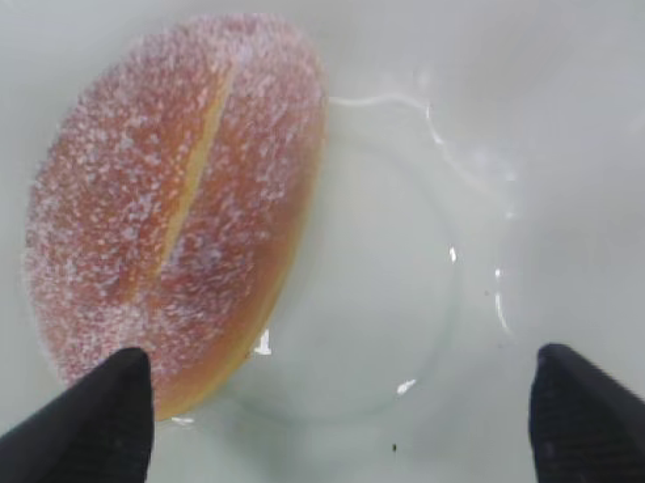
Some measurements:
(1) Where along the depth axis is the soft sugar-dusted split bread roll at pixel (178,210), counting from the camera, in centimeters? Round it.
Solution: 15 centimeters
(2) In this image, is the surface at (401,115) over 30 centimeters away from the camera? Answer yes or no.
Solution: no
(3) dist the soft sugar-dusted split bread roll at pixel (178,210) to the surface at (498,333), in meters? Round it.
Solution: 0.11 meters
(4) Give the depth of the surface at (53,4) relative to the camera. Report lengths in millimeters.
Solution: 181 millimeters
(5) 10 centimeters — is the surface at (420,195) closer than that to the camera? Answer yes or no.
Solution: no
